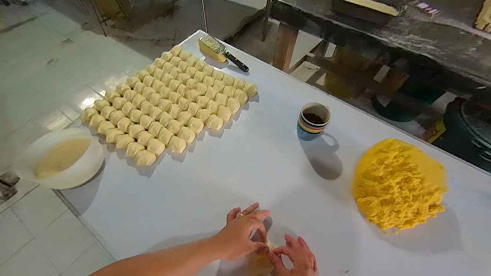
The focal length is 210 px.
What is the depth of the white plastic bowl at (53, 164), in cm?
58.1
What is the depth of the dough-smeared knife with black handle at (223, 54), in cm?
83.1
